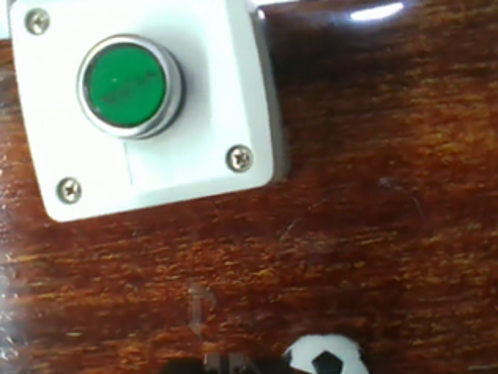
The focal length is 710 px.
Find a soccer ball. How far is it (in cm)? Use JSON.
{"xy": [322, 355], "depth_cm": 24.8}
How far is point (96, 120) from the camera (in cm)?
19.9
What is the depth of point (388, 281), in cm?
27.3
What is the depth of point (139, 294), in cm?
28.7
